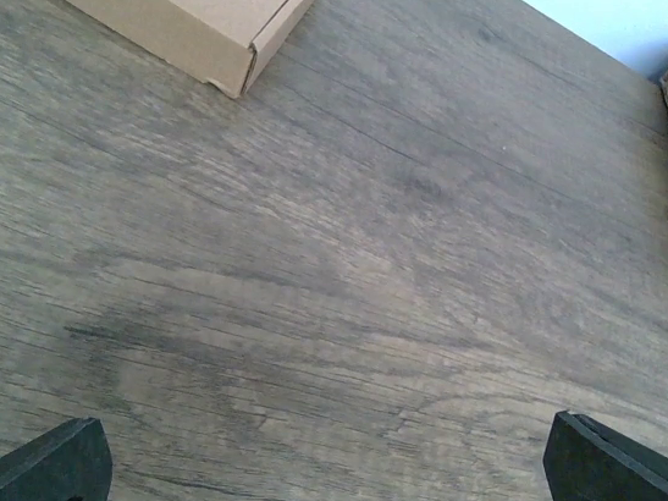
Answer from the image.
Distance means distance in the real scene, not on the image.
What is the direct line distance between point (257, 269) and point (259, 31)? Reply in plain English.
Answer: Looks like 0.115 meters.
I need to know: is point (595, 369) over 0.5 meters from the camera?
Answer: Nope
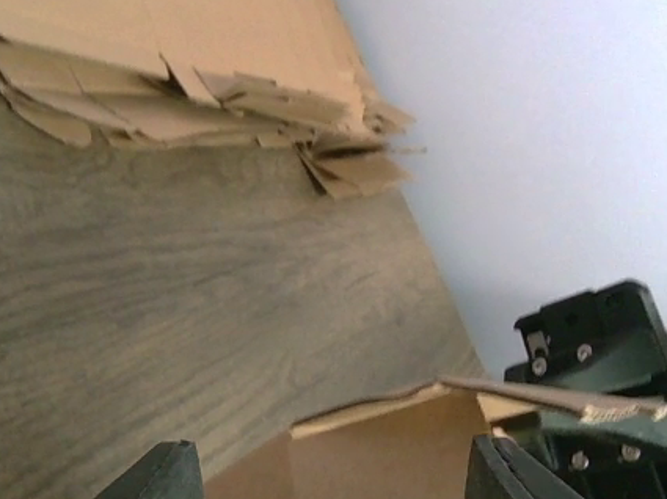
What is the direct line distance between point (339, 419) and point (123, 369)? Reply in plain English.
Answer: Looks like 0.245 meters.
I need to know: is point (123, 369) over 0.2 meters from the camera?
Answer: Yep
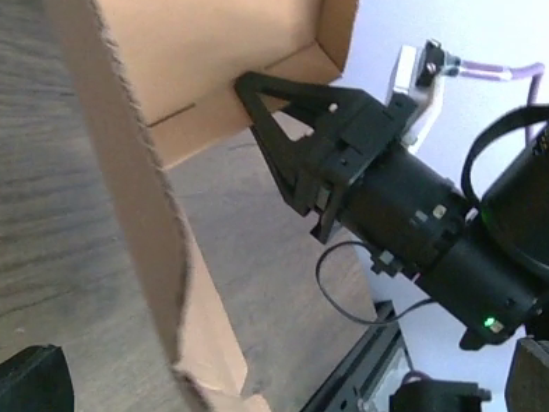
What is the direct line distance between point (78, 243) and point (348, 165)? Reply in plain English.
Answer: Looks like 0.176 meters.
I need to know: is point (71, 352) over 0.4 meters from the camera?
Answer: Nope
